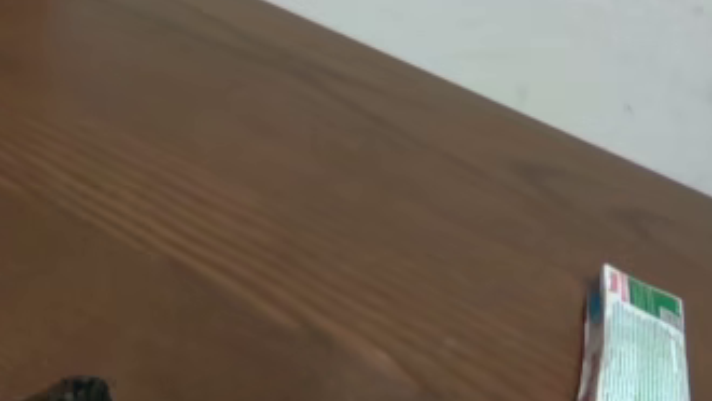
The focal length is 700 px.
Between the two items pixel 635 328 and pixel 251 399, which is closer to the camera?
pixel 251 399

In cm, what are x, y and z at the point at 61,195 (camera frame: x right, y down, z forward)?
(-15.0, -0.3, 37.8)

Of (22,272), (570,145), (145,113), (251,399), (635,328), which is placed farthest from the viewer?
(570,145)

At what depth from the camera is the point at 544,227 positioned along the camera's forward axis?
471 millimetres

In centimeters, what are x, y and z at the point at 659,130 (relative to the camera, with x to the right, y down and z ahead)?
(26.1, -6.0, 57.6)

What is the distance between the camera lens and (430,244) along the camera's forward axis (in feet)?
1.39

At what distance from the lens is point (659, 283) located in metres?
0.45

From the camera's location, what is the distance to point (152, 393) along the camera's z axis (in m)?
0.29

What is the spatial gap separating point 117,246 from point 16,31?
9.10 inches

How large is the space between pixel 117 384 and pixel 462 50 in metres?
0.42

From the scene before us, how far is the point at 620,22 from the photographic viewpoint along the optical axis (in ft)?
1.80

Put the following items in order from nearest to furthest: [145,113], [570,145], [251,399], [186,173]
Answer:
1. [251,399]
2. [186,173]
3. [145,113]
4. [570,145]

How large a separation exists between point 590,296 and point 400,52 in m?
0.32

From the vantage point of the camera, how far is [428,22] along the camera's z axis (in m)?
0.61

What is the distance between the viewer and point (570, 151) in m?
0.58

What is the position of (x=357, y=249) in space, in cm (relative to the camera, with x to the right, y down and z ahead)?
(0.2, 2.7, 40.3)

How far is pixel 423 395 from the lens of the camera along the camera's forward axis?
327 millimetres

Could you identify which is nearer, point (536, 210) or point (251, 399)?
point (251, 399)

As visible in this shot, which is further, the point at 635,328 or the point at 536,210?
the point at 536,210

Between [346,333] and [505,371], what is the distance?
0.272 ft

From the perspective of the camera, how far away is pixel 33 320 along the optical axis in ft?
1.02

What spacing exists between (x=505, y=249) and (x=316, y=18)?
32.1cm

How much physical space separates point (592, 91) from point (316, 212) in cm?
29.7
